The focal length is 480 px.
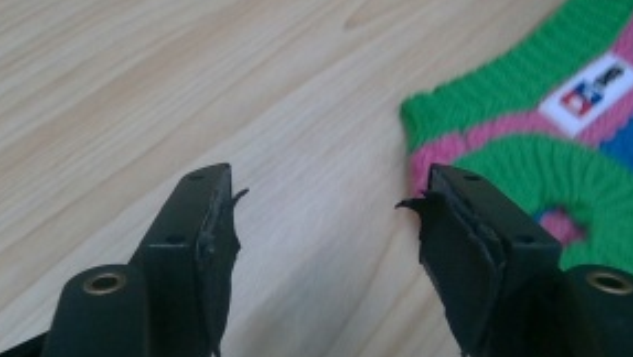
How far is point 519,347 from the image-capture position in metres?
0.079

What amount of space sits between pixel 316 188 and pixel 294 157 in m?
0.013

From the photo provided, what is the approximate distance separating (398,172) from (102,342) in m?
0.107

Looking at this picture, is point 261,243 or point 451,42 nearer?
point 261,243

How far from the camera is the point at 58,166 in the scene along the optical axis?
0.146 m

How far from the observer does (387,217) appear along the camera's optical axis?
14.1 cm

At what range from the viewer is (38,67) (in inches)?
6.57

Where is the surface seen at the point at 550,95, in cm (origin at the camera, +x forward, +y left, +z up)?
(16.0, -7.6, 2.7)

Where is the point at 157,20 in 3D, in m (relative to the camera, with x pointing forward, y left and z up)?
(0.181, 0.060, 0.059)

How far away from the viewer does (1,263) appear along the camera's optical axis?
128 mm

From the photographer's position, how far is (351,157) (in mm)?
152

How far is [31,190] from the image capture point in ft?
0.461

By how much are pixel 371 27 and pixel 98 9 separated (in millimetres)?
104

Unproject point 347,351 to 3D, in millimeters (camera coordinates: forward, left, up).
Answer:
(120, -8, -44)

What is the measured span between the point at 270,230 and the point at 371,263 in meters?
0.030

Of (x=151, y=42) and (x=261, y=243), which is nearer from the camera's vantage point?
(x=261, y=243)

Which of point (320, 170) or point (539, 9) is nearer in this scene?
point (320, 170)

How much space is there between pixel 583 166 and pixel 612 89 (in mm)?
35

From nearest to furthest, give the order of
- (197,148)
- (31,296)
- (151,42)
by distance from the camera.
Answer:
1. (31,296)
2. (197,148)
3. (151,42)

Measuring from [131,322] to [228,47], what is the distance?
13.1cm

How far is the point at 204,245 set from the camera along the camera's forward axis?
0.079 meters

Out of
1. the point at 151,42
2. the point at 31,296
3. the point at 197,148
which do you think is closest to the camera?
the point at 31,296

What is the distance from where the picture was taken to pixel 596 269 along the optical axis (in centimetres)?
7.4
